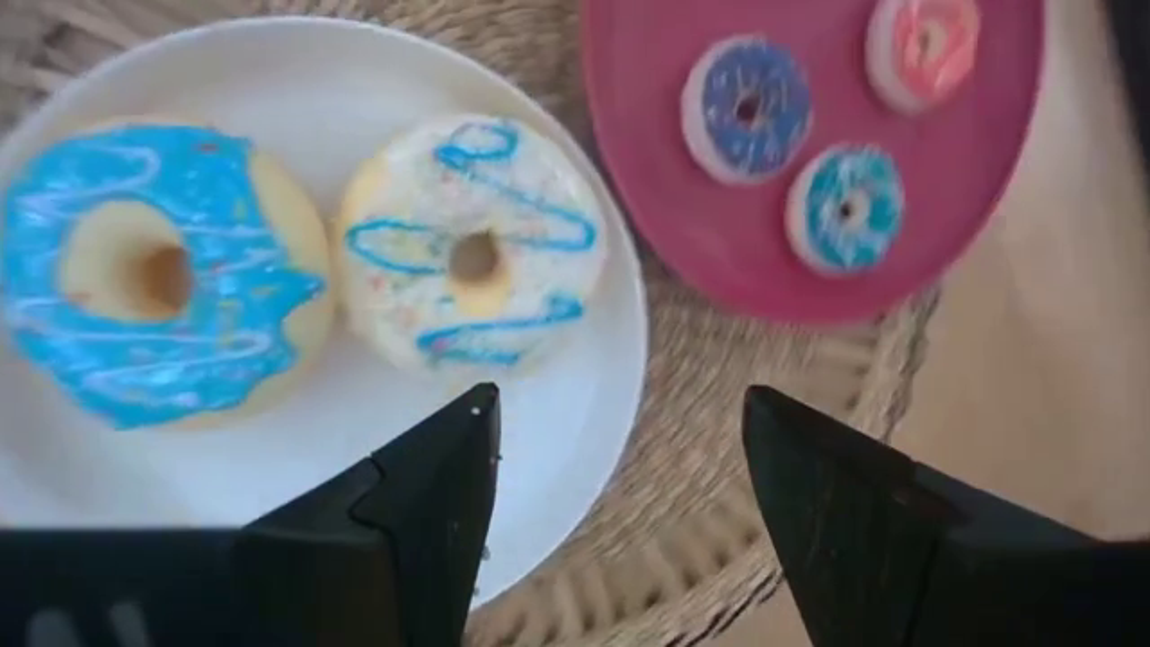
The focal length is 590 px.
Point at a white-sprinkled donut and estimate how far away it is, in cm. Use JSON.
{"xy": [471, 243], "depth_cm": 17.3}
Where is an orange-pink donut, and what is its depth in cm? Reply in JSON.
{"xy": [922, 44], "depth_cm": 22.4}
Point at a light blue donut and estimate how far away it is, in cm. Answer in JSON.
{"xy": [850, 203], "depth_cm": 22.6}
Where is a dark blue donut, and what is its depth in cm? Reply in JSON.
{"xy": [746, 108], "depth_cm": 20.4}
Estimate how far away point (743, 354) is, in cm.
24.8
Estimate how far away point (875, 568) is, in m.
0.068
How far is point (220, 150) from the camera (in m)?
0.143
